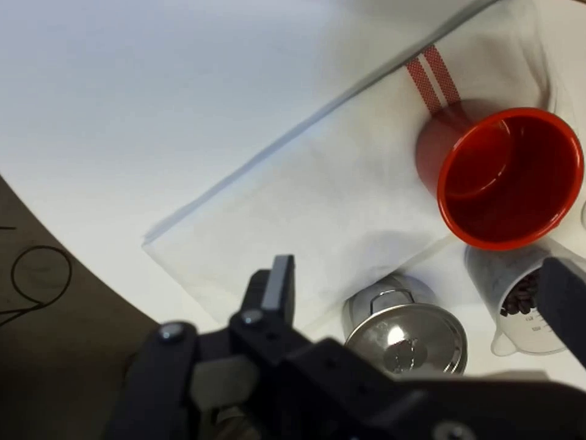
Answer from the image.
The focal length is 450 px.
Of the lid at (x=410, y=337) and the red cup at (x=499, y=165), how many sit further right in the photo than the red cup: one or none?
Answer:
none
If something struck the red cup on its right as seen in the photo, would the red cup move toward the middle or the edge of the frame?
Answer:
the middle
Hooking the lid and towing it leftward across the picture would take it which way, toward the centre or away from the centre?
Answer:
toward the centre
